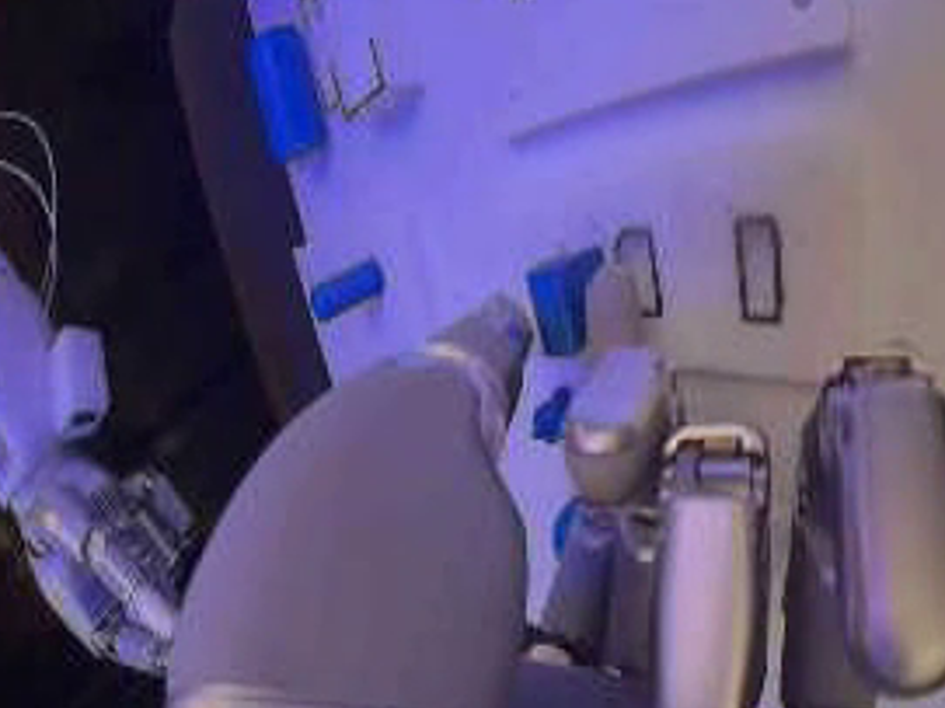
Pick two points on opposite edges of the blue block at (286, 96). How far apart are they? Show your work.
Real span ≈ 5.8 cm
Opposite edges: (270, 29), (301, 154)
Apparent span = √((301 − 270)² + (154 − 29)²) = 129 px
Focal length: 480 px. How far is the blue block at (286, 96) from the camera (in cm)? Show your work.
Depth = focal length × real span ÷ apparent span = 480 × 5.8 ÷ 129 = 21.6 cm
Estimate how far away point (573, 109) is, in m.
0.13
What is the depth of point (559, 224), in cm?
15.2
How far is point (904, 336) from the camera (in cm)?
9.5
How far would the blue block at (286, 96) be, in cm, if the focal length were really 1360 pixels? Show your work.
Depth = focal length × real span ÷ apparent span = 1360 × 5.8 ÷ 129 = 61.1 cm
